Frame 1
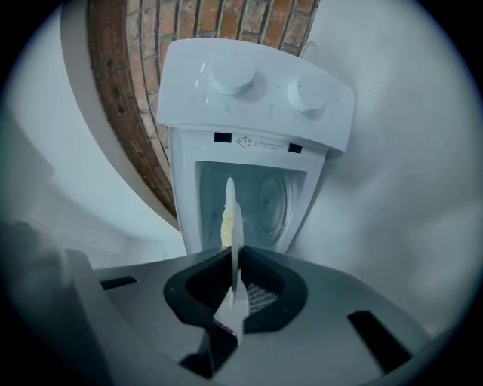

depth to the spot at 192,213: 18 centimeters
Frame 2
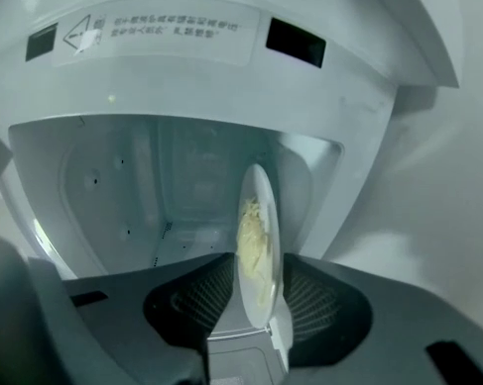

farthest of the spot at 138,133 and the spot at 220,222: The spot at 220,222
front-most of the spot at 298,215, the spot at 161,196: The spot at 298,215
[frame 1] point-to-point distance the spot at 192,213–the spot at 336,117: 26 centimeters
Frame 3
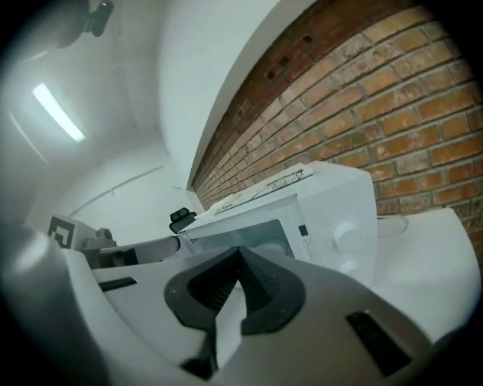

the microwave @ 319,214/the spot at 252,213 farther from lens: The spot at 252,213
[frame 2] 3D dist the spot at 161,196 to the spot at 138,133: 16 centimeters
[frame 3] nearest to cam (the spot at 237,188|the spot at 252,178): The spot at 252,178
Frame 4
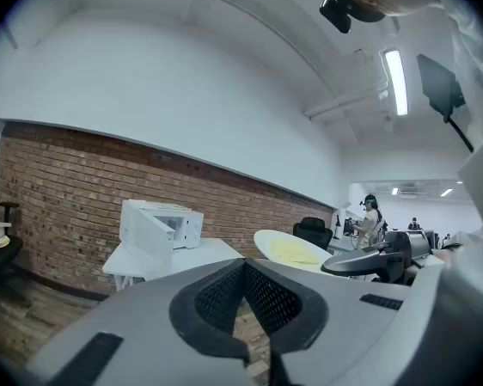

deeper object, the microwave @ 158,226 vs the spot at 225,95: The spot at 225,95
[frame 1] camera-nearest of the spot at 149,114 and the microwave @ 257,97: The microwave @ 257,97
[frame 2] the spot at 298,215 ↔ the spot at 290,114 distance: 7 centimeters
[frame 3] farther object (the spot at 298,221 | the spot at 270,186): The spot at 270,186
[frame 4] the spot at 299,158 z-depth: 173 centimeters
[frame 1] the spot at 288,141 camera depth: 15 centimeters
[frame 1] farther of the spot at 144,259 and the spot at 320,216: The spot at 144,259
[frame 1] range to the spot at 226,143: 14 centimeters
